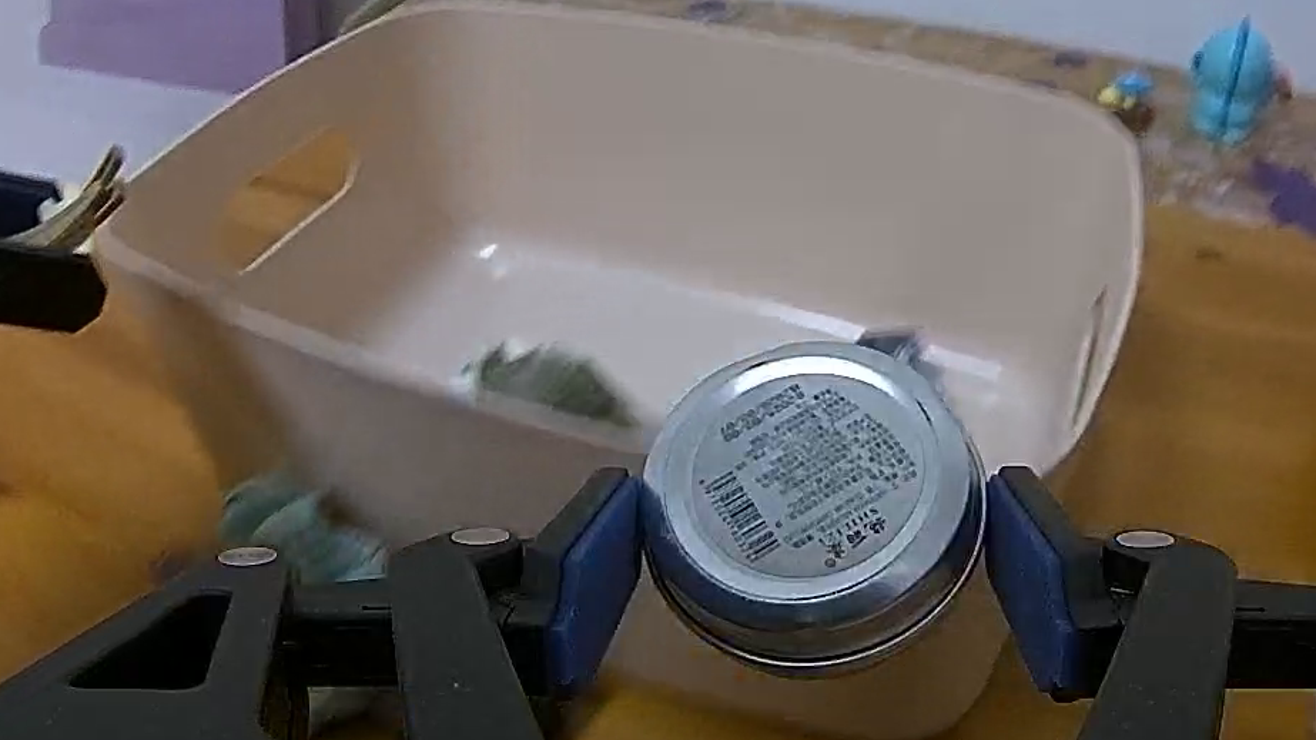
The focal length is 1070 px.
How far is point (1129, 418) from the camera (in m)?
0.399
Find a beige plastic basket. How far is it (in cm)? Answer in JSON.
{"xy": [682, 130], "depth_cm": 41.5}
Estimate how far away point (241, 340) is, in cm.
24.3
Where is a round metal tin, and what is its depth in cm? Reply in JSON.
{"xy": [810, 485], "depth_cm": 12.7}
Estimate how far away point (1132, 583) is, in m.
0.096
